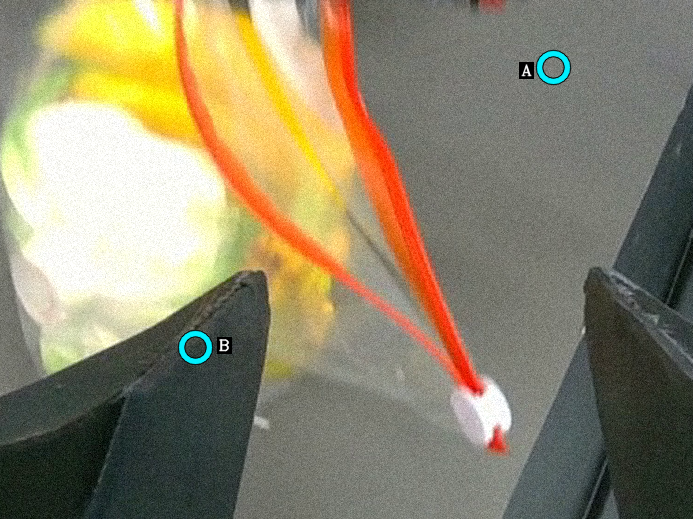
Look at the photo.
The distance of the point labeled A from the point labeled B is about 39.4 cm.
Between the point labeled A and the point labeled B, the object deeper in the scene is the point labeled A.
